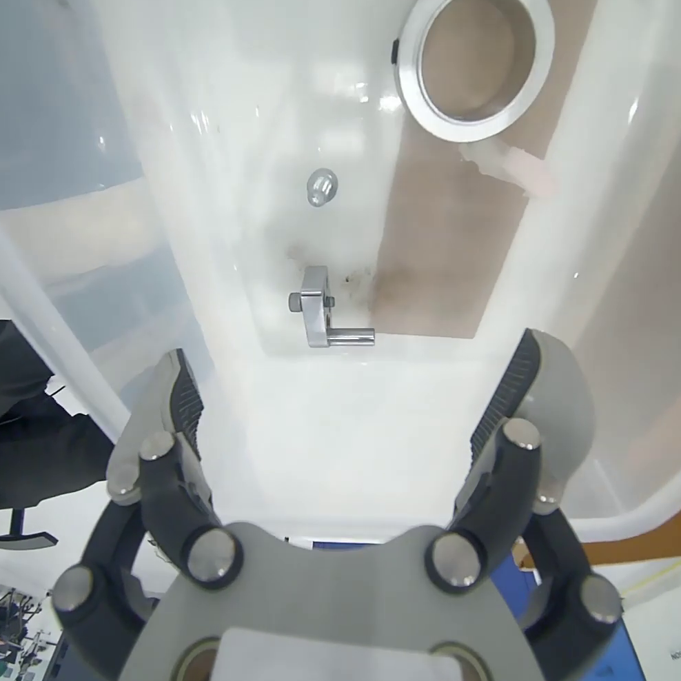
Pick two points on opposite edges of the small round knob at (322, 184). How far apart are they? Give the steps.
True span ≈ 1.5 cm
Edge pixels: (322, 168), (322, 205)
Span in pixels = 205 − 168 = 37 px
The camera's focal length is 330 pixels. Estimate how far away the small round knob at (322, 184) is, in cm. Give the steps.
Depth = focal length × true span ÷ span in pixels = 330 × 1.5 ÷ 37 = 13.4 cm
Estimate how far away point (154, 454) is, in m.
0.080
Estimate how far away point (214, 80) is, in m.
0.115
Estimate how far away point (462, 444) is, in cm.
26.8
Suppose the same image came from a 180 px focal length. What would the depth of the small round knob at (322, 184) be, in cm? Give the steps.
Depth = focal length × true span ÷ span in pixels = 180 × 1.5 ÷ 37 = 7.3 cm
